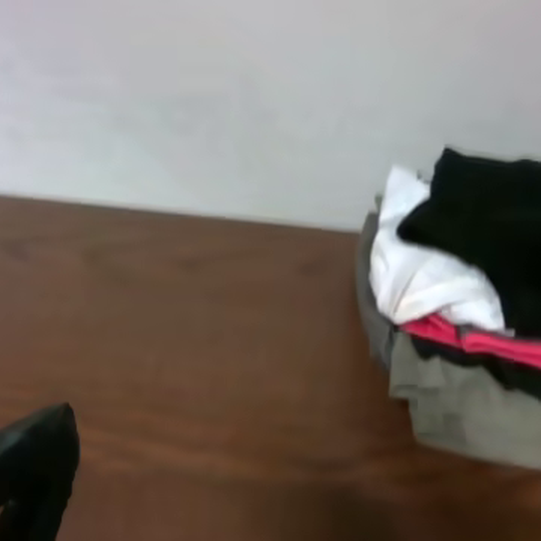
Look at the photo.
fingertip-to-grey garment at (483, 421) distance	31.6 centimeters
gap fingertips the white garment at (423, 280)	29.1 centimeters
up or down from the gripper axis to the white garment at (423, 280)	down
